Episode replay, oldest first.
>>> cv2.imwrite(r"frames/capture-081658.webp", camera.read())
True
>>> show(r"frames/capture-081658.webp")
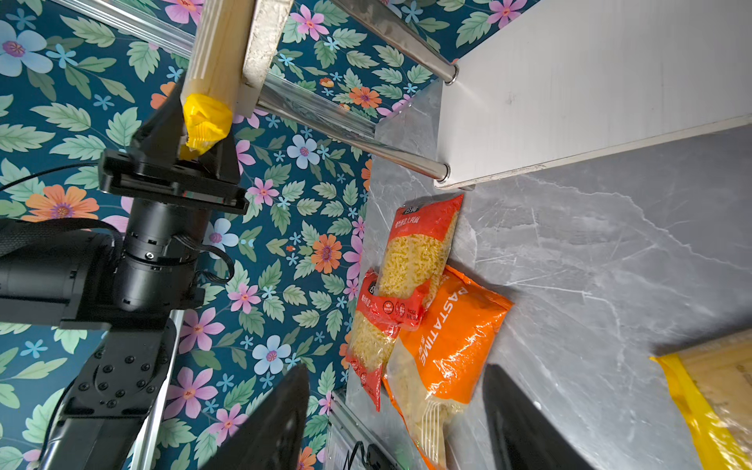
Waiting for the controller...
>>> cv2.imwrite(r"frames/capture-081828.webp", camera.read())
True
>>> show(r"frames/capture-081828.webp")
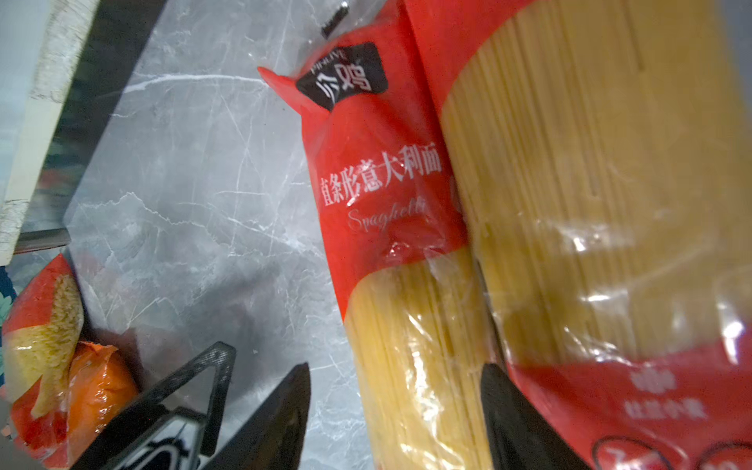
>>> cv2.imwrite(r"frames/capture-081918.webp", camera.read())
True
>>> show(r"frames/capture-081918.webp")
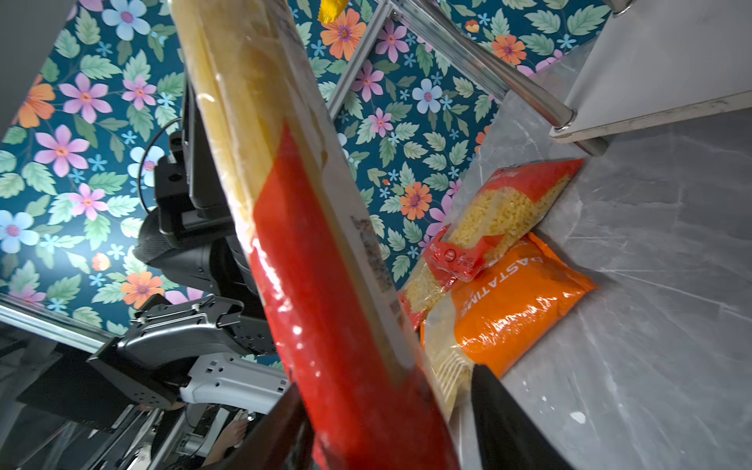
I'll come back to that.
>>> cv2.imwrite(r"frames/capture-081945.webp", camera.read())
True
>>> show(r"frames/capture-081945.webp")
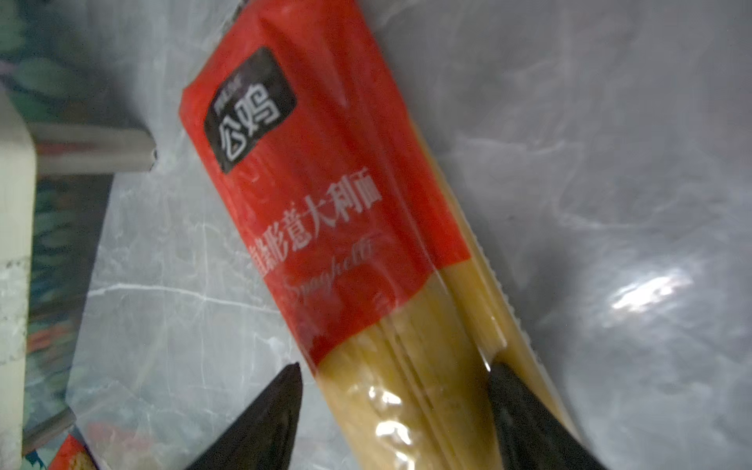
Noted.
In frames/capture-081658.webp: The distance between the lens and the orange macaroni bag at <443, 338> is 375 mm.
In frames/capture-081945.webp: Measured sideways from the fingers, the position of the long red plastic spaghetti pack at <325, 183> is 19 mm left.
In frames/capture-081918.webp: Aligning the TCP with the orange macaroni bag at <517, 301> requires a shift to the right.
